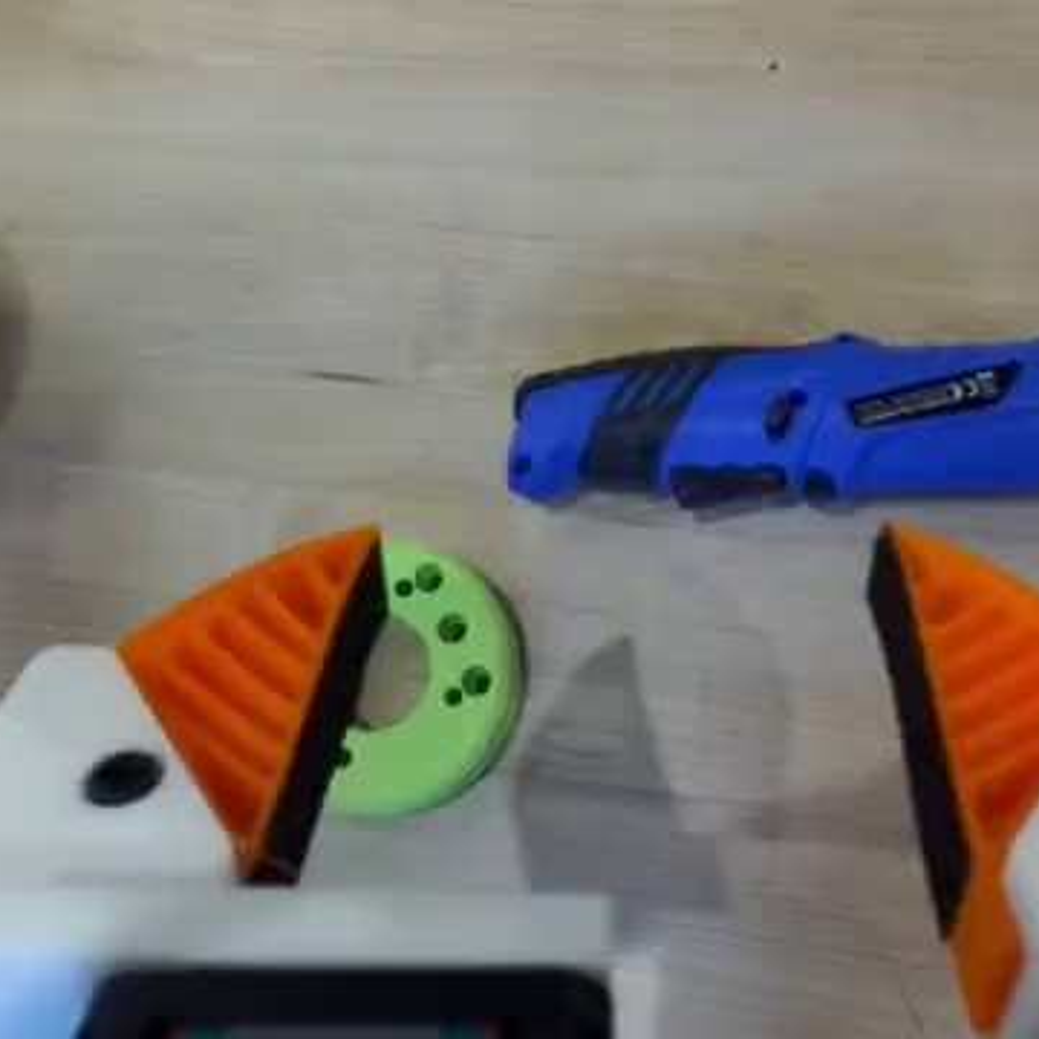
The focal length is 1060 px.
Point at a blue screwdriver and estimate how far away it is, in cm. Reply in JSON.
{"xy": [838, 419], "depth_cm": 31.6}
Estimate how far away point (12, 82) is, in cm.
47.6
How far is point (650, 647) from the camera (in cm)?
34.9
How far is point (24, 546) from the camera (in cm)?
40.2
